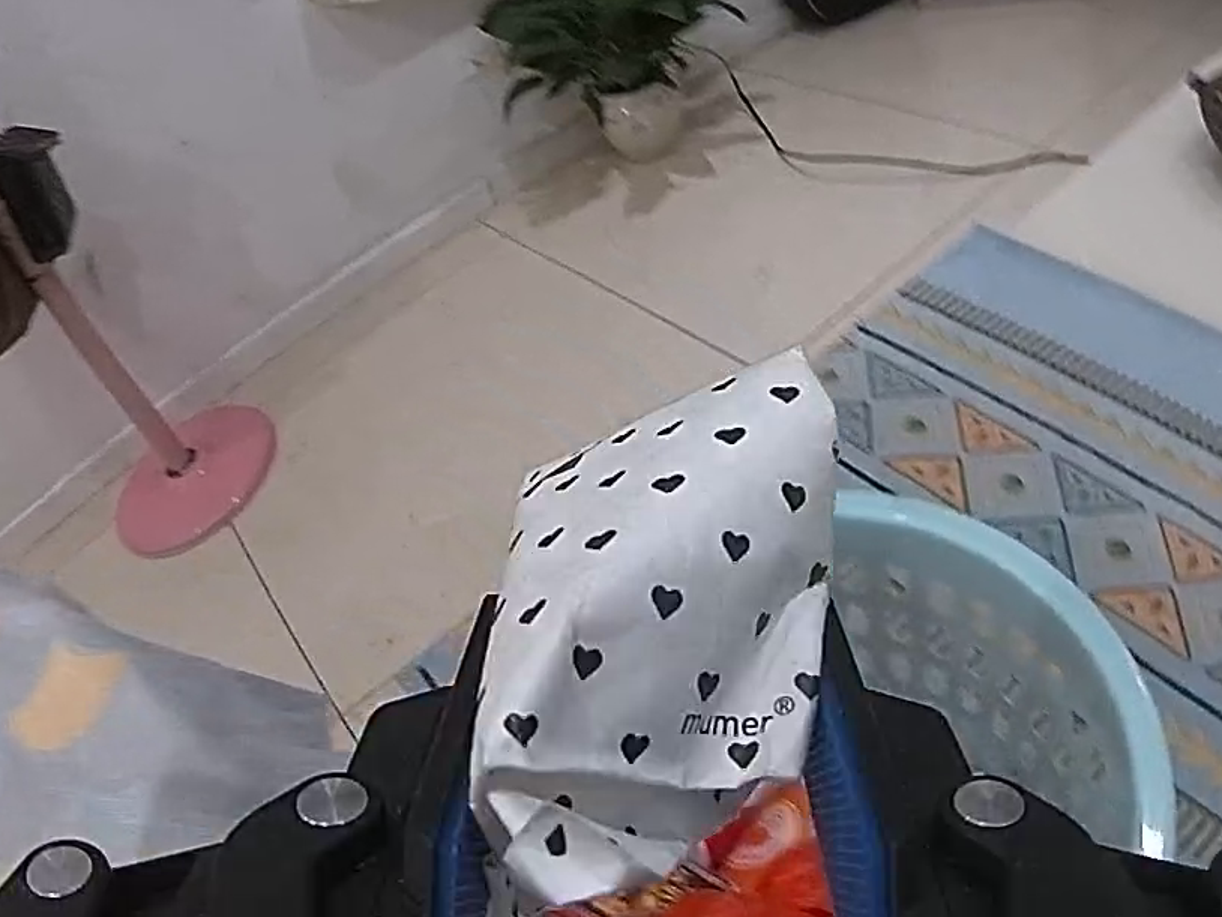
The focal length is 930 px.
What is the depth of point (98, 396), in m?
1.595
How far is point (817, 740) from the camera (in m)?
0.092
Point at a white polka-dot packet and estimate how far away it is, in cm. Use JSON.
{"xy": [652, 661], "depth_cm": 9.0}
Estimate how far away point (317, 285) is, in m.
1.836
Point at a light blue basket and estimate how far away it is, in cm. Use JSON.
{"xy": [961, 620], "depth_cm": 35.9}
